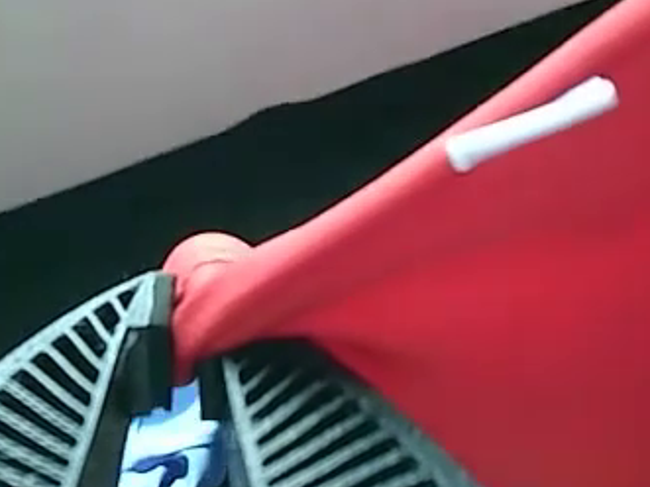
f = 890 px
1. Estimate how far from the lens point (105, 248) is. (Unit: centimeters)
It's 61.5 centimeters away.
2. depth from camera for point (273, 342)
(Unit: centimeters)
Close to 12.0 centimeters.
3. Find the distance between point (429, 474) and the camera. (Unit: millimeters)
Around 93 millimeters.
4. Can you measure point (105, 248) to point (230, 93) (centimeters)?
Roughly 14.0 centimeters in a straight line.
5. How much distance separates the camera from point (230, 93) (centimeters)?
It's roughly 60.8 centimeters from the lens.
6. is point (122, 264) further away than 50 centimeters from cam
Yep
